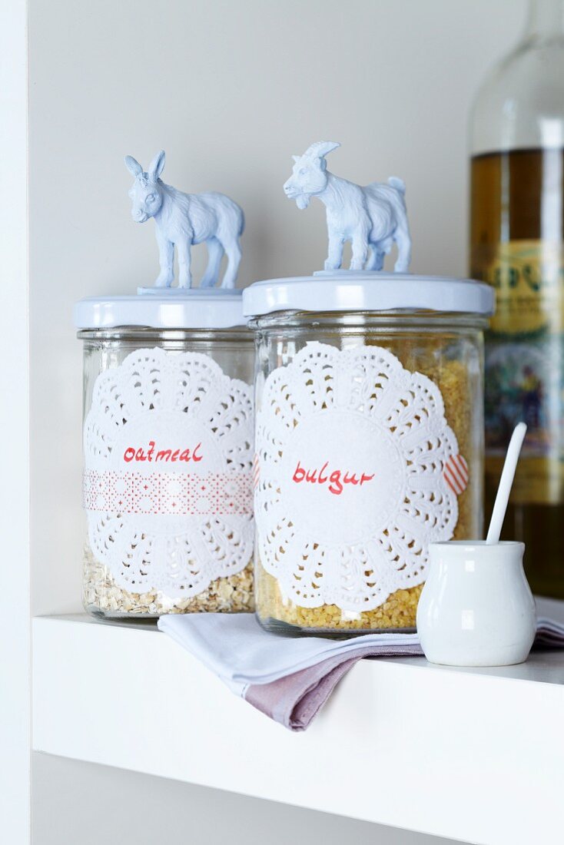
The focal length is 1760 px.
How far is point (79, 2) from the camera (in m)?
0.774
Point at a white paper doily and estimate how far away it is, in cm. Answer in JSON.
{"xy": [351, 478], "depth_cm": 67.5}
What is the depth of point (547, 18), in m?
0.925
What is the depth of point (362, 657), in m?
0.646
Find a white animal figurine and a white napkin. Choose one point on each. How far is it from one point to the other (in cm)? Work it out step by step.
White animal figurine: at (186, 226), depth: about 75.0 cm
White napkin: at (262, 647), depth: about 67.0 cm
Difference across the image: about 17.2 cm
Depth difference = 75.0 - 67.0 = 8.0 cm
Straight-line distance = sqrt(difference across the image^2 + depth difference^2) = sqrt(17.2^2 + 8.0^2) = 19.0 cm
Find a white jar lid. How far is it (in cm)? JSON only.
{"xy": [368, 294], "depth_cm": 67.5}
